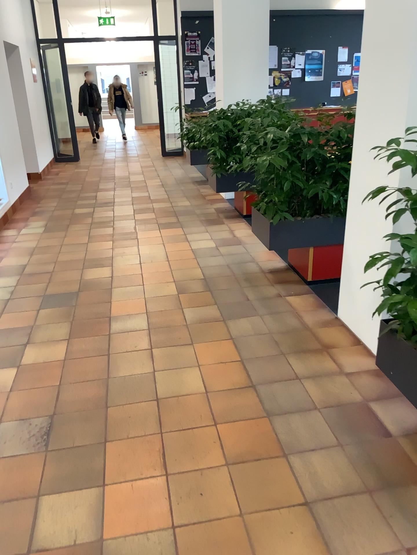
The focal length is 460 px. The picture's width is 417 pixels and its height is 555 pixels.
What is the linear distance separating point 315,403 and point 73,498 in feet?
3.82

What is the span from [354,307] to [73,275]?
7.57ft

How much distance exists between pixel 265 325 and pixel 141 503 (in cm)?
150

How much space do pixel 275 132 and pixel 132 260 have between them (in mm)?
1754

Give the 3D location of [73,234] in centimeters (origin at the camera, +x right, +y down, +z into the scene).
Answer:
(-142, -40, 491)

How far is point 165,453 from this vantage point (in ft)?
6.54

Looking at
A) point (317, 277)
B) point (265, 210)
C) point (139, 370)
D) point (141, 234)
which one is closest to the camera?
point (139, 370)

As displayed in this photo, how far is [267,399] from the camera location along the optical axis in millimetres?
2303

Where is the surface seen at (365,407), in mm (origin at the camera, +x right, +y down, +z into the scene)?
(751, 651, 2209)

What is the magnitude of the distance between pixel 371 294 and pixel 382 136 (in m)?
0.86

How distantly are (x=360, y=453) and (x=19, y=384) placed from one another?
175cm

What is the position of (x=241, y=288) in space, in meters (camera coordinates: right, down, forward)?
(0.26, 0.13, 3.56)

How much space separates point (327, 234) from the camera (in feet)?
11.0

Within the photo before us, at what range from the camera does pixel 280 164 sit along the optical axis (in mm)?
3086

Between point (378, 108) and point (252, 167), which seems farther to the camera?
point (252, 167)

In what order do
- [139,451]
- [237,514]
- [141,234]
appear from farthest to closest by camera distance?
1. [141,234]
2. [139,451]
3. [237,514]

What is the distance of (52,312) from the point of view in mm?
3295

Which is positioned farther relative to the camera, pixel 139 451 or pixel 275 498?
pixel 139 451

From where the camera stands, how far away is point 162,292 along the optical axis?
11.6 feet

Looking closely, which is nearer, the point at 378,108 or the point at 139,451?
the point at 139,451

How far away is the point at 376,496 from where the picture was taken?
68.8 inches

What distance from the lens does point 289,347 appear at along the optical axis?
9.03 ft

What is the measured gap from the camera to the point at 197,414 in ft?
7.30
